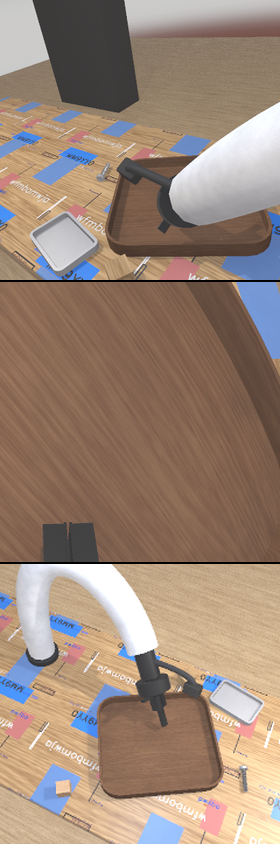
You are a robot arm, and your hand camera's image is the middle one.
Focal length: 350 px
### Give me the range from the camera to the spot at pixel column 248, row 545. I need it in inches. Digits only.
8.7

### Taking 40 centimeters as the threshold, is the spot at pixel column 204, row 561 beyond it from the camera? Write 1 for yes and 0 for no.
0

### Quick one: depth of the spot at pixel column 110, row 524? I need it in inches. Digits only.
5.7

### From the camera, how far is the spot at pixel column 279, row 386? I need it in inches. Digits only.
8.5

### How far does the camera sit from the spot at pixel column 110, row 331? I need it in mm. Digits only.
155

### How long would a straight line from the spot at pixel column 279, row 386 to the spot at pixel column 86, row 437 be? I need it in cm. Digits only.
13.9

